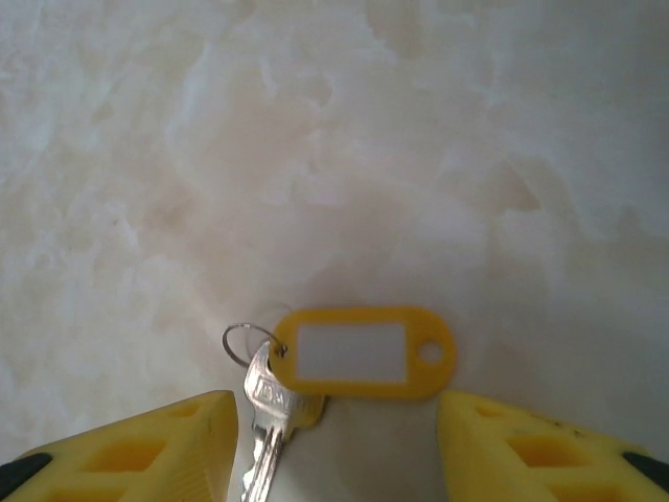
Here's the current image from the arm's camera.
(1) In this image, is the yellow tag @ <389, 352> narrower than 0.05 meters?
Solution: yes
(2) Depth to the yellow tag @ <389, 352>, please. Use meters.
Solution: approximately 0.104 meters
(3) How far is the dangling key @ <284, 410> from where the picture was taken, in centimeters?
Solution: approximately 11.3 centimeters
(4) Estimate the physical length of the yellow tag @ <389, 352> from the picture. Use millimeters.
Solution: approximately 50 millimeters
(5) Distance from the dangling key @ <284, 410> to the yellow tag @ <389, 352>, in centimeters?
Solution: approximately 3.4 centimeters
